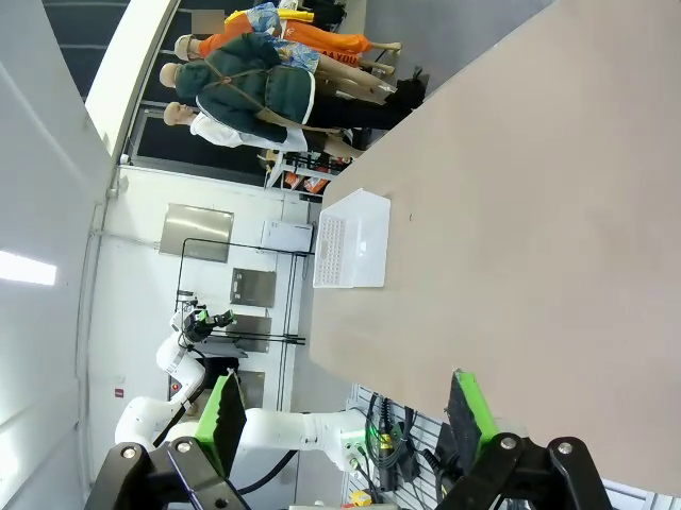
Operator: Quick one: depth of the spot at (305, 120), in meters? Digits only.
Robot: 2.02
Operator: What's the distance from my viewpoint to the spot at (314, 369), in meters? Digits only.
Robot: 3.72
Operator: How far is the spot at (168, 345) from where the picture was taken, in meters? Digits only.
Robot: 1.16
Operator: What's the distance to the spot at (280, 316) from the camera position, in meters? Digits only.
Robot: 4.28
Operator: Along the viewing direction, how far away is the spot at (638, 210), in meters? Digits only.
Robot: 0.30
